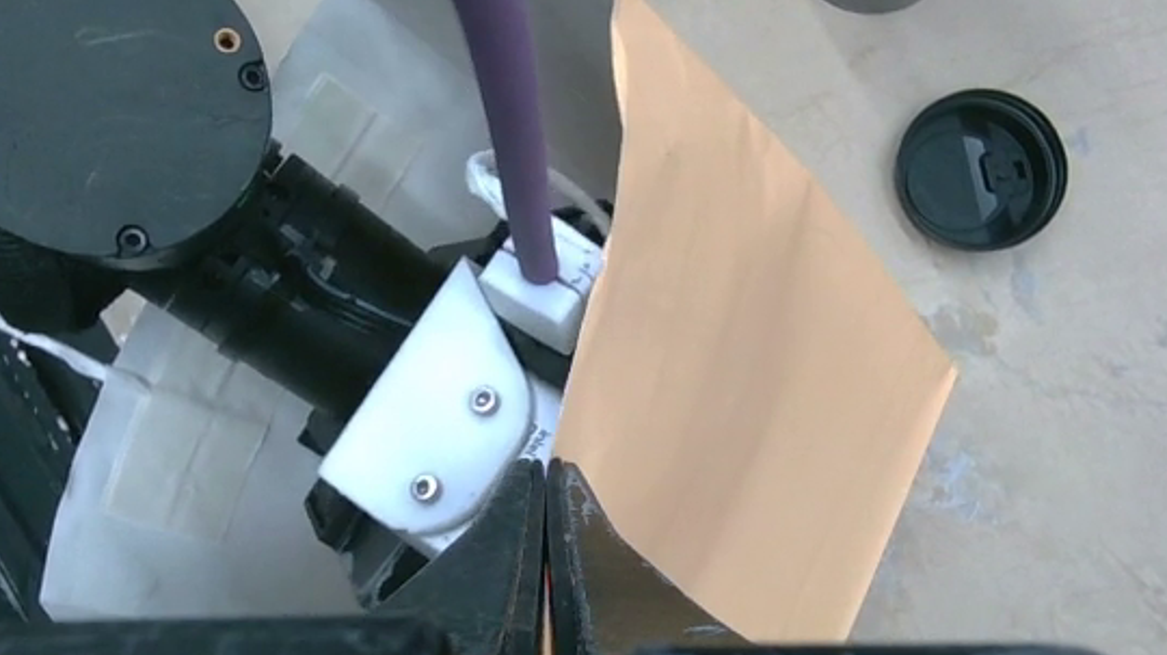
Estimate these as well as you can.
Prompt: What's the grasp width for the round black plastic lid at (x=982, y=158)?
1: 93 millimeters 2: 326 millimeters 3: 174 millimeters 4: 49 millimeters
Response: 1

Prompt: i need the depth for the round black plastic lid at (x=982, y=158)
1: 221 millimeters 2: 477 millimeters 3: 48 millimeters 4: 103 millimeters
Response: 2

